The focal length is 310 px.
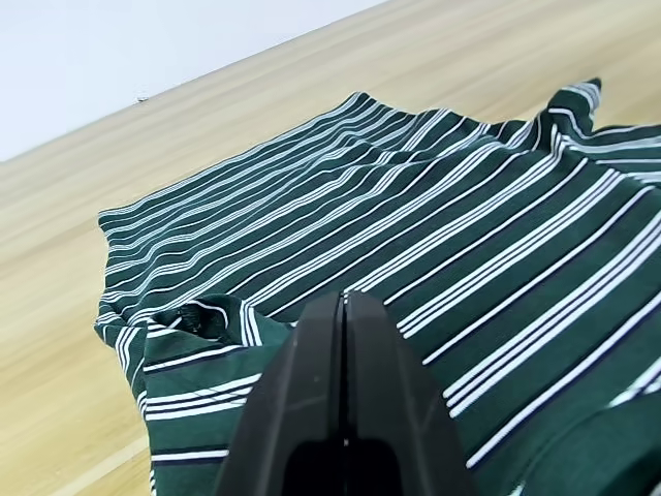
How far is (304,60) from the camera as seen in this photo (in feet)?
1.926

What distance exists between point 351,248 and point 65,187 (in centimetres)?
43.3

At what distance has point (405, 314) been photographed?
15.4 cm

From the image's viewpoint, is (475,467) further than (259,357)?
No

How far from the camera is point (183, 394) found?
128 mm

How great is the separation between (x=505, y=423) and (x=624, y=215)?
0.434 ft

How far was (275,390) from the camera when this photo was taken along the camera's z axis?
62mm

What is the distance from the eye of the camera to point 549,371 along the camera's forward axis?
0.122 meters

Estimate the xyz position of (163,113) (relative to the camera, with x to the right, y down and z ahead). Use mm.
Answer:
(-307, -278, 560)

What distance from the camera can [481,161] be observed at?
22.2 centimetres

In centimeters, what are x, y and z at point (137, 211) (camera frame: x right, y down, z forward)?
(-19.1, -5.5, 30.4)

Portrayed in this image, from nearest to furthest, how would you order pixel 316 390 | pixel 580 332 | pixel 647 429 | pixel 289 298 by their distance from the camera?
pixel 316 390 < pixel 647 429 < pixel 580 332 < pixel 289 298

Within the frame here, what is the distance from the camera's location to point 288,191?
264mm

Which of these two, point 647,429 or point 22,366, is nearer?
point 647,429

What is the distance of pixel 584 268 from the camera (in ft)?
0.490

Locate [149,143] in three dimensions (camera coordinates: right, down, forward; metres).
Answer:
(-0.271, -0.182, 0.456)

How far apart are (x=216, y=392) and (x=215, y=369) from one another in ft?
0.033

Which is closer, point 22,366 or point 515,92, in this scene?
point 22,366

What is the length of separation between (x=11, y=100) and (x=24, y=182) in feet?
0.939

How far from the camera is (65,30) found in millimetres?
590

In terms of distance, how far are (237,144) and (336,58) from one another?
0.992 ft

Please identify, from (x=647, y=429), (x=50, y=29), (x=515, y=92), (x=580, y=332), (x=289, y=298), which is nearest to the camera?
(x=647, y=429)

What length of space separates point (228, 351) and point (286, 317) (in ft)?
0.126
